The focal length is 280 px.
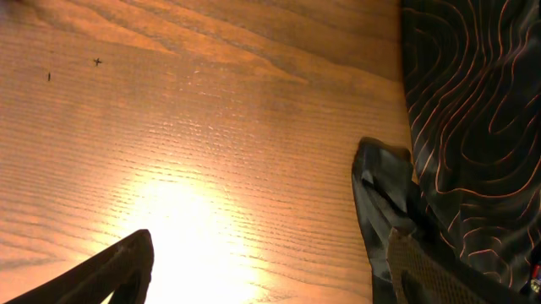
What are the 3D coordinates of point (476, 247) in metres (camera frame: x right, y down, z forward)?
(0.155, 0.072, 0.202)

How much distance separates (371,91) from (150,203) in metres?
0.200

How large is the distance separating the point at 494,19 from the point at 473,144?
0.099m

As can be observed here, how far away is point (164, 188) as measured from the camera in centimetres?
22.1

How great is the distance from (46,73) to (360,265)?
0.973 feet

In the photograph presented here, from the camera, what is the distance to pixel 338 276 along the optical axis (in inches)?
9.31

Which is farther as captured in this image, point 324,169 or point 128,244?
point 324,169

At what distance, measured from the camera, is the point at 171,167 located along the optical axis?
219 mm

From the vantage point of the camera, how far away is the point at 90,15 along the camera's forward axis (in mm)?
204

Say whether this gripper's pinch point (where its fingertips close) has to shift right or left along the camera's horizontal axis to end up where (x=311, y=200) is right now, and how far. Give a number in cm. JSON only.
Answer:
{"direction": "right", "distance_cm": 3.6}

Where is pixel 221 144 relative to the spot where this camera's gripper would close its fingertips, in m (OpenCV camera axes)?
(-0.037, -0.040, 0.125)

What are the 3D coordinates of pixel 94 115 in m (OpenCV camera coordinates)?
(-0.135, -0.028, 0.212)

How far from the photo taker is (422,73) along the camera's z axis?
0.216 metres

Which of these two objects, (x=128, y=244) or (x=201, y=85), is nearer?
(x=128, y=244)

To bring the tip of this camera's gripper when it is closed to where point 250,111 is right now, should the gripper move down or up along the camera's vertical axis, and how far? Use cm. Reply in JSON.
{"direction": "up", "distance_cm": 6.6}

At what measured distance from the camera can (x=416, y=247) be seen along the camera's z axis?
0.078m

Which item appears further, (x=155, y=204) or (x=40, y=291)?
(x=155, y=204)

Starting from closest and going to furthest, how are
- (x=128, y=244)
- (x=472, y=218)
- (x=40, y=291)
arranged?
(x=40, y=291), (x=128, y=244), (x=472, y=218)

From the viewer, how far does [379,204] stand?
0.687 feet

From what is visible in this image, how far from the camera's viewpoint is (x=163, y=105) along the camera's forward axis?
214 mm

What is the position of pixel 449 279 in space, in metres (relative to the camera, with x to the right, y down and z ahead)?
(0.041, 0.029, 0.062)

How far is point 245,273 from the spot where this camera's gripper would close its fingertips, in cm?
15.5

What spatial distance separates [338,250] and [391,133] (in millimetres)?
108

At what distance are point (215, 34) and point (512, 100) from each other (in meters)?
0.239

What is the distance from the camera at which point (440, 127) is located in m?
0.218

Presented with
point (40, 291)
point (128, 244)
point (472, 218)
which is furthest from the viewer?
point (472, 218)

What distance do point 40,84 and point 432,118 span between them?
306 mm
